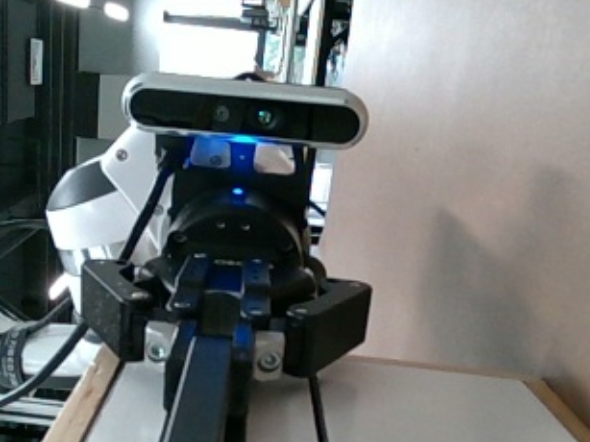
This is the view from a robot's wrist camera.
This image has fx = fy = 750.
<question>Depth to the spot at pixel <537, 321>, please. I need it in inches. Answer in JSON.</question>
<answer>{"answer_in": 14.7}</answer>
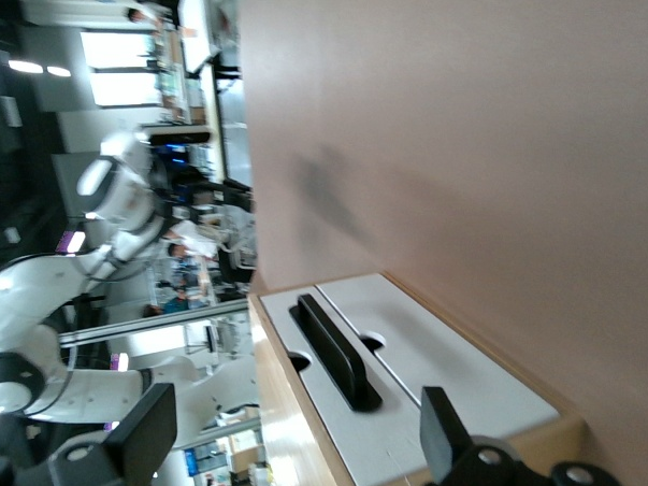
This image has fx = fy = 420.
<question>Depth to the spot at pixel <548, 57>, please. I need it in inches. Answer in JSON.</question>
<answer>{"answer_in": 12.2}</answer>
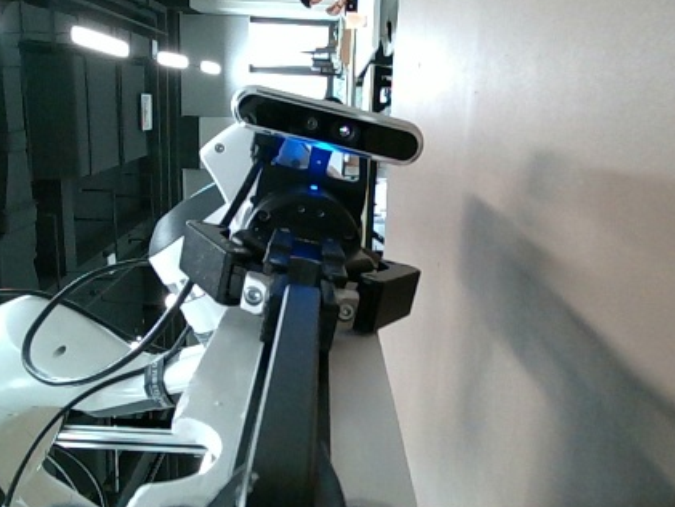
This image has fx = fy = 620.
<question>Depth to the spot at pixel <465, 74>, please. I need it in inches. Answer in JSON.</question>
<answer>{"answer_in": 24.6}</answer>
